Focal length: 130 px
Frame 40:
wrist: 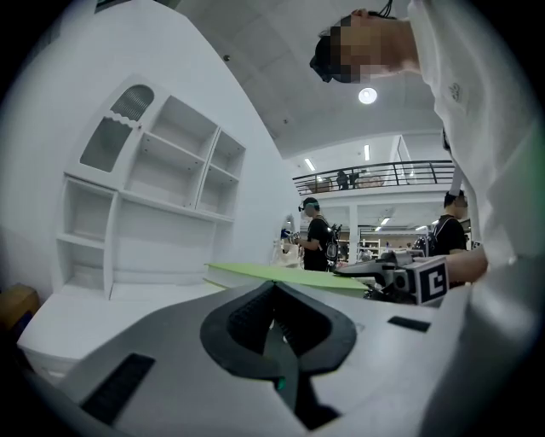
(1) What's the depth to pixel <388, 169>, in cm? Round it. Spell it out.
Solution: three hundred thirty-two centimetres
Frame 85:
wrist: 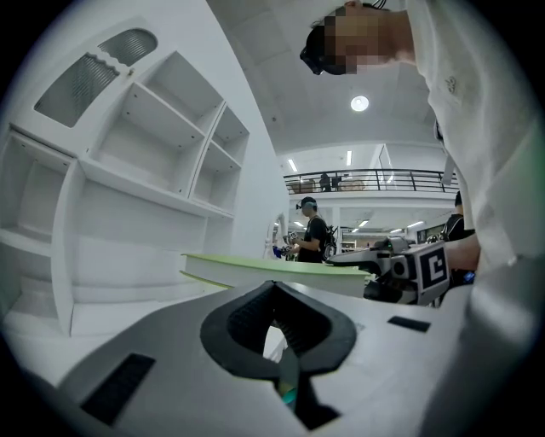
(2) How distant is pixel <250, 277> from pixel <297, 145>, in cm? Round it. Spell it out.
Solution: five hundred ninety-six centimetres
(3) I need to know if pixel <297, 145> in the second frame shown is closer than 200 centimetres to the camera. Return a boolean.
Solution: false
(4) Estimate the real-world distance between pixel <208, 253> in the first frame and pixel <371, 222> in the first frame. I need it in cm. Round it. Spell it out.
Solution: five hundred sixty-four centimetres
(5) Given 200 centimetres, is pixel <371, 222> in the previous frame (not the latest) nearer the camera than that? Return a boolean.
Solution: false
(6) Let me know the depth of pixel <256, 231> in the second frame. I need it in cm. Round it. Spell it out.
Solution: one hundred thirty-nine centimetres
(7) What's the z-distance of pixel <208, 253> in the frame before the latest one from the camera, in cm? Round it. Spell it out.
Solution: ninety-seven centimetres
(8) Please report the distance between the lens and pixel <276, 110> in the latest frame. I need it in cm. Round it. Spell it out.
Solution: four hundred centimetres
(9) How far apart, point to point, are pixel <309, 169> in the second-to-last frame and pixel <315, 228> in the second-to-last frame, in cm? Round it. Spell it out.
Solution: five hundred six centimetres
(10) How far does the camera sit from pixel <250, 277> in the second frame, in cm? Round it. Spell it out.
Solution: fourteen centimetres
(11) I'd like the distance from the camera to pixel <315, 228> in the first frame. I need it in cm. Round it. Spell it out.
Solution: one hundred forty-two centimetres
